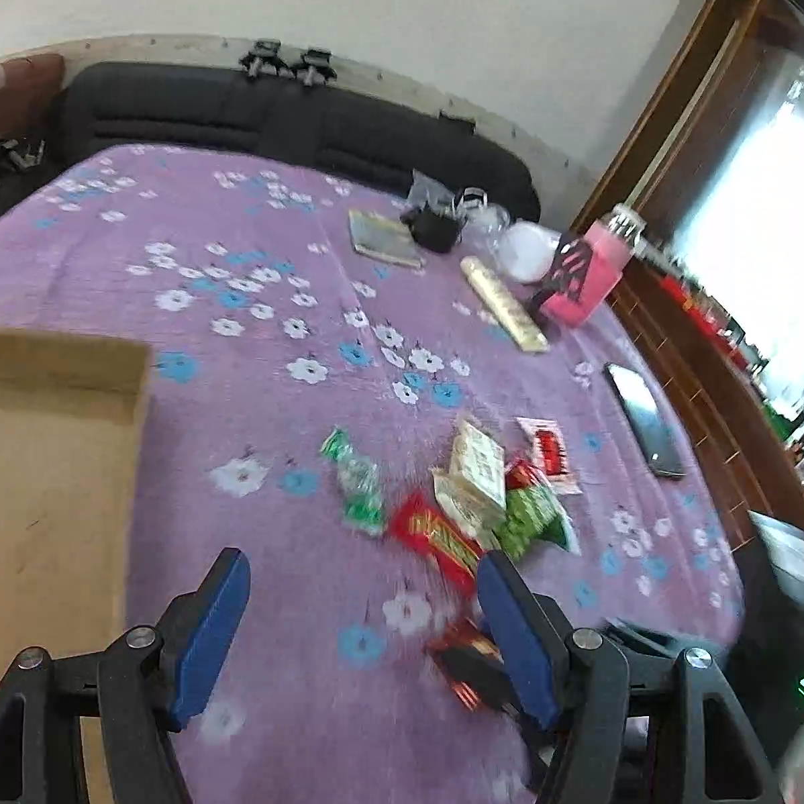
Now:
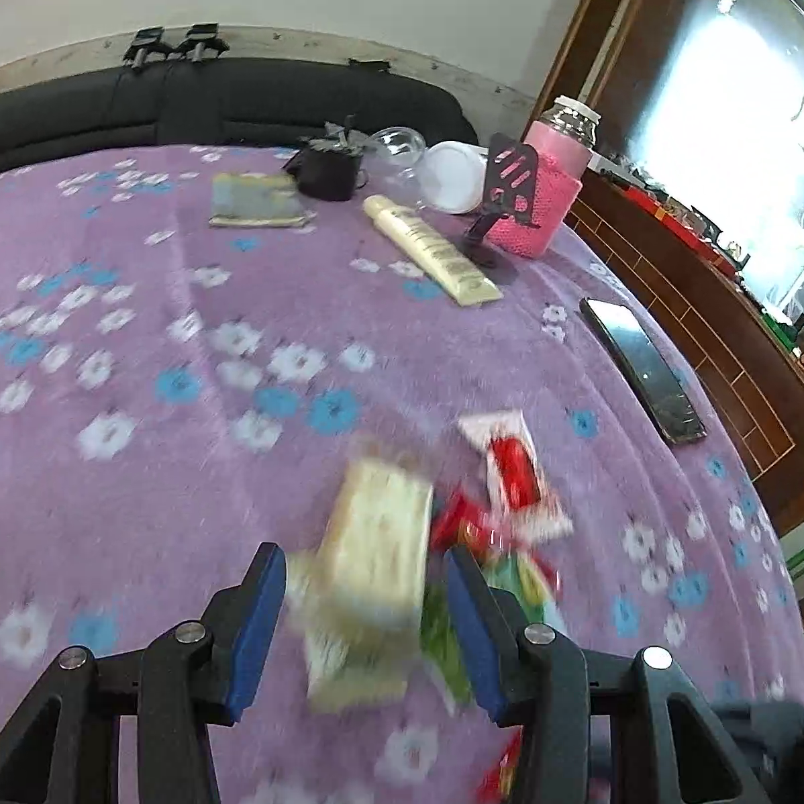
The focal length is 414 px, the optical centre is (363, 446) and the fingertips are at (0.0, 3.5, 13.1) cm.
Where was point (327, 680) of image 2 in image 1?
[455, 517]
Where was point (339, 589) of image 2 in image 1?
[466, 475]
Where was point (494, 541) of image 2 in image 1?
[538, 482]
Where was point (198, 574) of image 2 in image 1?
[374, 463]
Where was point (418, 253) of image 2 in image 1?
[497, 308]
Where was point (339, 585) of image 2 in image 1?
[464, 472]
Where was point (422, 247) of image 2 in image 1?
[500, 304]
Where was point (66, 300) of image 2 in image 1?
[256, 274]
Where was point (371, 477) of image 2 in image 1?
[473, 433]
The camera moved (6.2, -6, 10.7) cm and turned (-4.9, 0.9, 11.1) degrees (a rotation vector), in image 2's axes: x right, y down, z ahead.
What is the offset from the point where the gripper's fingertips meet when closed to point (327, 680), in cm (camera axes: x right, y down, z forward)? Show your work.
Match in image 1: (455, 517)
Lens distortion: too large to triangulate
Depth: about 12.1 cm
Right of the camera: about -1.2 cm
Down from the camera: about 7.8 cm
From the fingertips = (right, down, depth) - fingertips = (-1.2, 7.8, 12.1) - (0.0, 3.5, 13.1) = (-1.2, 4.3, -1.0) cm
Between the fingers? no
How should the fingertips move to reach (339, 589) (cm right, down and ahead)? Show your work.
Match in image 1: (466, 475)
Lens distortion: small
Without the rotation = (466, 475) rotated by (4.9, -0.9, -11.1) degrees = (459, 420)
Disparity in y = 420 - 589 = -169 px
Pixels from centre = 420 - 446 = -26 px
Depth = (focal length * move down - pixels from centre * move ahead) / disparity = (414 * (-6) - (-26) * 10.7) / (-169) = (-2484 - (-278.2)) / (-169) = -2205.8 / (-169) = 13.1 cm
Right of the camera: about -0.8 cm
Down from the camera: about 4.7 cm
From the fingertips = (right, down, depth) - fingertips = (-0.8, 4.7, 13.1) - (0.0, 3.5, 13.1) = (-0.8, 1.2, 0.0) cm
Between the fingers? maybe
